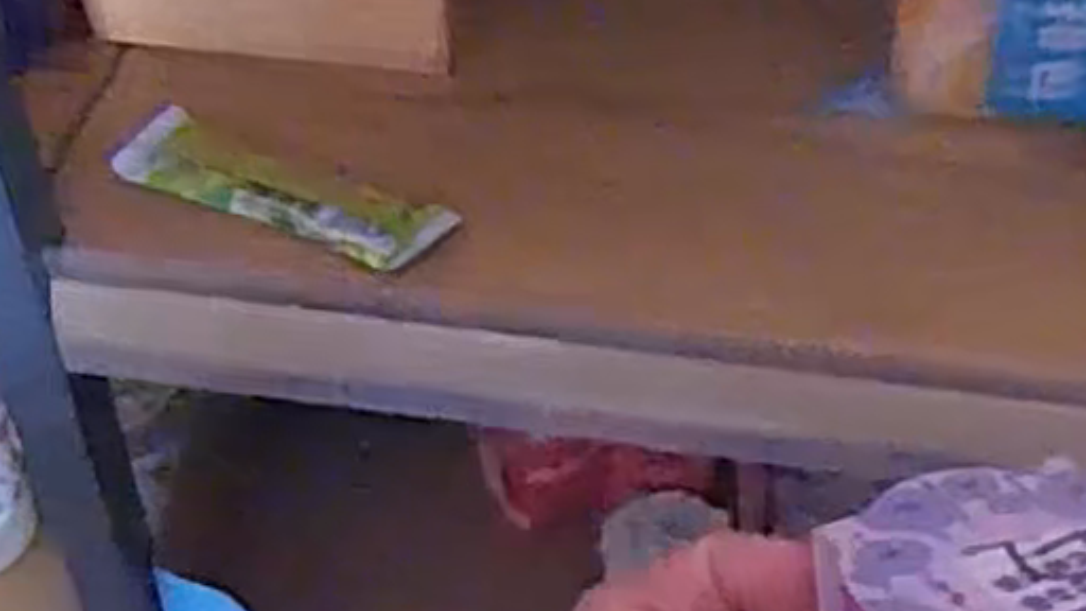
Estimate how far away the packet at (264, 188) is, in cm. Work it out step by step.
Edges: (130, 137), (434, 246)
Actual size ≈ 11.7 cm
Size in the image = √((434 - 130)² + (246 - 137)²) = 323 px
Focal length ≈ 1540 px
Depth = focal length · actual size / size in the image = 1540 · 11.7 / 323 = 55.8 cm
